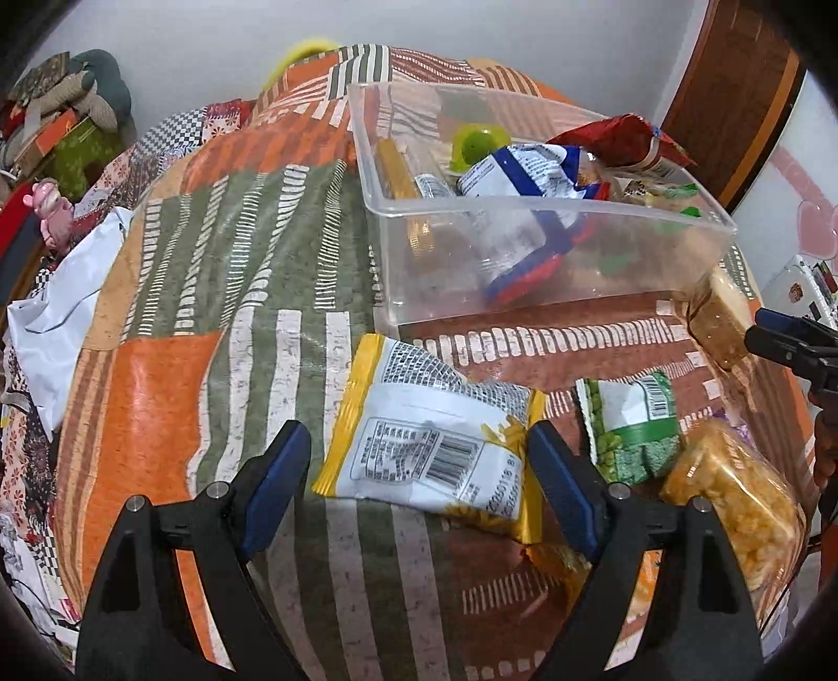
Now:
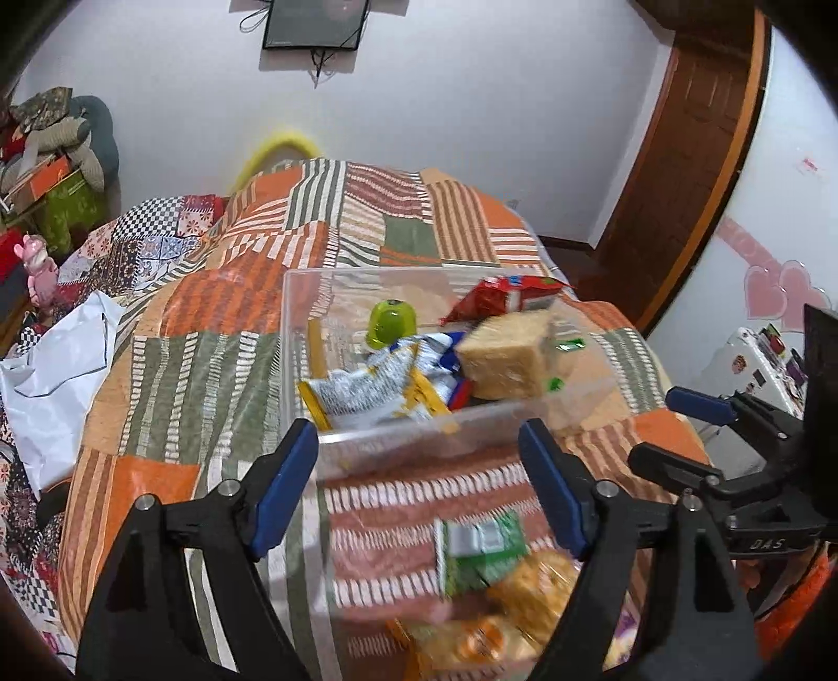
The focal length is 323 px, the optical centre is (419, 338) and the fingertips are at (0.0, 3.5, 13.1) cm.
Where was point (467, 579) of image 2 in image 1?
[630, 463]
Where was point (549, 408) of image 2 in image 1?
[687, 238]
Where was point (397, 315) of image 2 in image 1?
[489, 133]
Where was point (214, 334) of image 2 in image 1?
[250, 173]
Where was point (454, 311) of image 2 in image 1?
[563, 137]
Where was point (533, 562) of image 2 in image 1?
[714, 434]
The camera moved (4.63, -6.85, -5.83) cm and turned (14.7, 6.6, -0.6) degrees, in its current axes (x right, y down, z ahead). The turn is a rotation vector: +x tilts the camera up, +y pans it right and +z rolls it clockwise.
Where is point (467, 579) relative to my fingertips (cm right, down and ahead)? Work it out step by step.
In image 1: (630, 463)
Lens distortion: too large to triangulate
Estimated depth: about 15.9 cm
Right of the camera: about 3.0 cm
Down from the camera: about 15.1 cm
From the fingertips = (right, down, depth) - fingertips = (3.0, 15.1, 15.9) - (0.0, 3.5, 13.1) = (3.0, 11.6, 2.8) cm
Would the fingertips close on that exact spot? no
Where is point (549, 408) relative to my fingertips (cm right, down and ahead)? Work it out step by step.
In image 1: (687, 238)
Lens distortion: too large to triangulate
Estimated depth: about 22.2 cm
Right of the camera: about 9.6 cm
Down from the camera: about 5.2 cm
From the fingertips = (right, down, depth) - fingertips = (9.6, 5.2, 22.2) - (0.0, 3.5, 13.1) = (9.6, 1.7, 9.1) cm
Would the fingertips close on that exact spot? no
